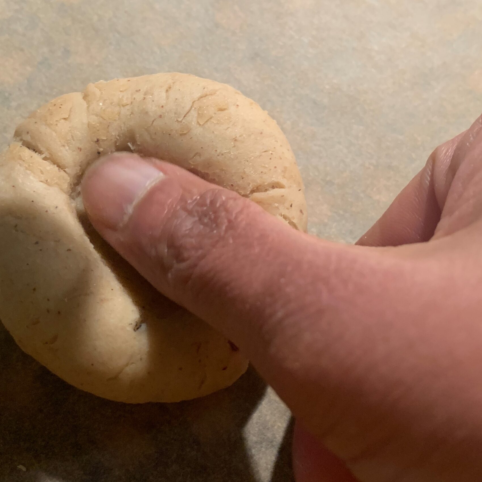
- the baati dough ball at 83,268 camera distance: 14 cm.
